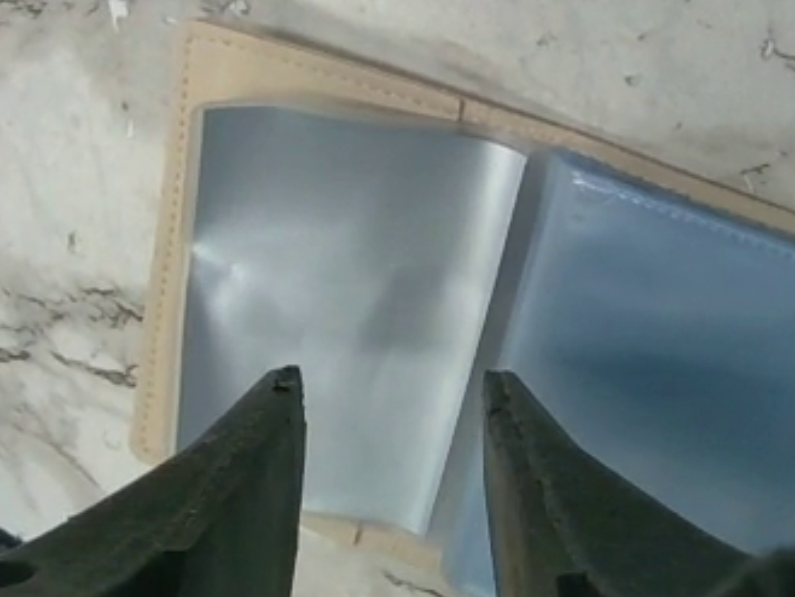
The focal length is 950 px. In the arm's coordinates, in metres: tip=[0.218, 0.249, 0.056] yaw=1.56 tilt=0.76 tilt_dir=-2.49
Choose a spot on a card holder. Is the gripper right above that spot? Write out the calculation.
Card holder: pixel (687, 337)
Going straight down, the gripper lands at: (491, 324)
Gap right in the picture ≈ 0.037 m
Gap up in the picture ≈ 0.004 m
Picture right, in the arm's axes = (cos(yaw), sin(yaw)) = (cos(1.56), sin(1.56)) = (0.011, 1.000)
Picture up, in the arm's axes = (-sin(yaw), cos(yaw)) = (-1.000, 0.011)
Move = gap right × picture right + gap up × picture up = 0.037 × (0.011, 1.000) + 0.004 × (-1.000, 0.011) = (-0.004, 0.037) m
New position = tip + move = (0.218, 0.249) + (-0.004, 0.037) = (0.214, 0.286) m
Length of the move = √((-0.004)² + 0.037²) = 0.037 m
Lined up (within 0.02 m)? 0.037 ≥ 0.02, so no
